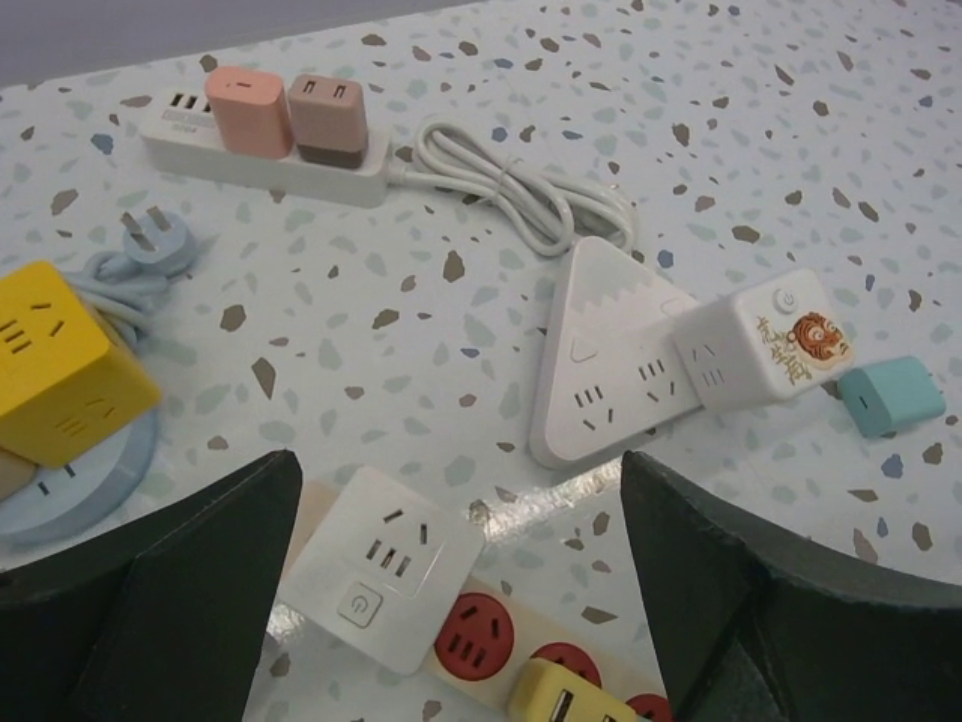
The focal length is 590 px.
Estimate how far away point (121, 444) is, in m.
0.28
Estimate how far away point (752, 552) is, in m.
0.08
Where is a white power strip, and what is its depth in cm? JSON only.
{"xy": [182, 139], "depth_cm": 37.2}
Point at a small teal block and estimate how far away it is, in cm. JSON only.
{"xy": [893, 394], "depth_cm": 34.9}
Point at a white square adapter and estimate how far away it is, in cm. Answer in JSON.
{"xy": [379, 575], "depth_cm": 21.4}
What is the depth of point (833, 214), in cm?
44.8
